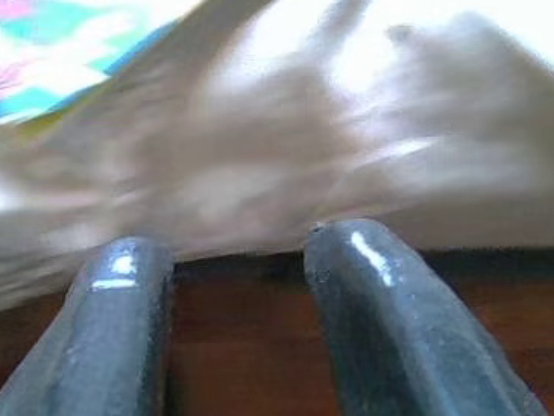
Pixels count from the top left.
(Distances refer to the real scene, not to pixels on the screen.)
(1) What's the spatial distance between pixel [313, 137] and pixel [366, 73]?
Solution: Estimated: 1.3 in.
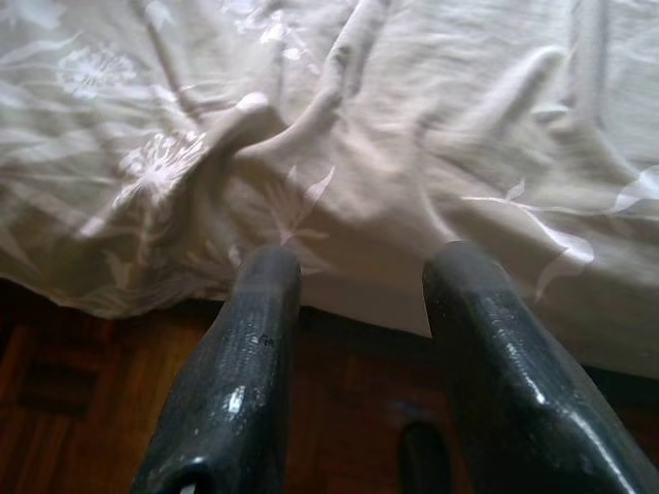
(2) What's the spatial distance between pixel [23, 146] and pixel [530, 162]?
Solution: Estimated: 15.1 in.
